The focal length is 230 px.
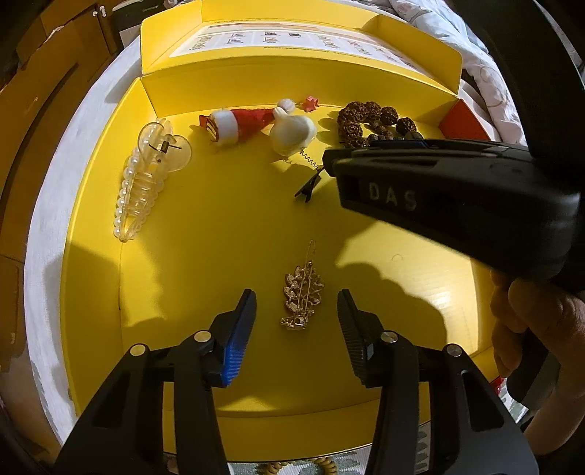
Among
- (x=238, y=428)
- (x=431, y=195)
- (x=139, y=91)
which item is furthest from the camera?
(x=139, y=91)

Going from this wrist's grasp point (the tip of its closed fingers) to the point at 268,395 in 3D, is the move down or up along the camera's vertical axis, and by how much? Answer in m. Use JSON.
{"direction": "down", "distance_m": 0.058}

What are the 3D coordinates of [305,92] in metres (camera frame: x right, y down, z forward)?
(0.011, -0.134, 0.177)

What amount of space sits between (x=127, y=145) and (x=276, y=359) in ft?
0.61

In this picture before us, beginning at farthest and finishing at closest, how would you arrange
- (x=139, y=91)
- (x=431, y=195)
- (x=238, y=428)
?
(x=139, y=91), (x=238, y=428), (x=431, y=195)

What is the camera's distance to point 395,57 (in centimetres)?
18.7

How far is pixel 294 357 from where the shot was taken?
0.12 metres

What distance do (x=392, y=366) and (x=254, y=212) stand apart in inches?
4.64

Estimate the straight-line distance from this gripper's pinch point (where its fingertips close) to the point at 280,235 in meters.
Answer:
0.04

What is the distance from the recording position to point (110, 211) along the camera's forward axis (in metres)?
0.12

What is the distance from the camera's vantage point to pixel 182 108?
17.0cm

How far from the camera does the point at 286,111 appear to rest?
0.529 ft

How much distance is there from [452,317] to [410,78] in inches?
8.55

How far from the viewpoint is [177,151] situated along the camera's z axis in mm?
129

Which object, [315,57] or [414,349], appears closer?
[414,349]

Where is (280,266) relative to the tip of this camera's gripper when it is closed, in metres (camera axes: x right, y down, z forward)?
(-0.008, -0.018, 0.004)

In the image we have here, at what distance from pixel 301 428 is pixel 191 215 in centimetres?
14.8

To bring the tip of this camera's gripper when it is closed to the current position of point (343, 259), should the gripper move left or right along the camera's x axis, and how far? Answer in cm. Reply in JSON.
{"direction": "right", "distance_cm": 3.2}

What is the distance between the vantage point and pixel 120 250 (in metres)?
0.13

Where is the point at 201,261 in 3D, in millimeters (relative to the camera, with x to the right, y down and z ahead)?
(-57, 14, 132)

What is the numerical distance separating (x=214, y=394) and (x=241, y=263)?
8.5 cm

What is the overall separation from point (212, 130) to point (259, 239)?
0.292 ft

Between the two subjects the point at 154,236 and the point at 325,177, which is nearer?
the point at 154,236

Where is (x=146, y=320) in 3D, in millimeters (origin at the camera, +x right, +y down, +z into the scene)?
(-95, 53, 116)

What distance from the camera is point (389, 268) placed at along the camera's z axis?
0.462 feet

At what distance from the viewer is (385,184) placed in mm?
61

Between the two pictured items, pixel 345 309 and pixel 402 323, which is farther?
pixel 402 323
